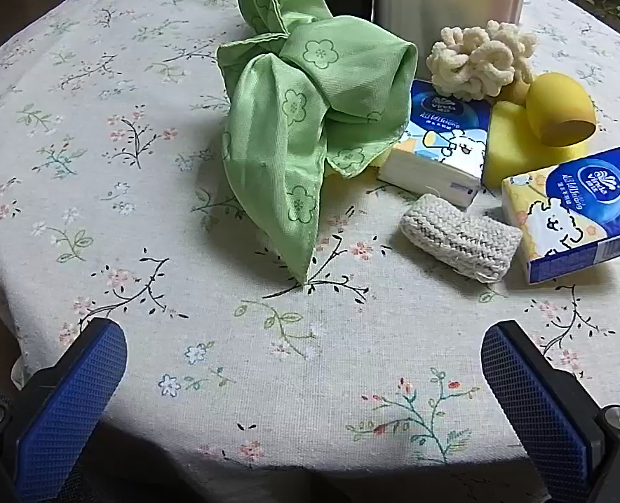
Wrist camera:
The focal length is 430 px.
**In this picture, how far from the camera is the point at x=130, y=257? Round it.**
19 cm.

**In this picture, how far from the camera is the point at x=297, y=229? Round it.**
16 cm.

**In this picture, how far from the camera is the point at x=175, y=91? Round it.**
27 cm.

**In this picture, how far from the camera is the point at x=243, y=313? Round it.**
18 cm.

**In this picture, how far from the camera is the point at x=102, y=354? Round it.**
10 cm.

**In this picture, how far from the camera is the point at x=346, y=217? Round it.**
20 cm.

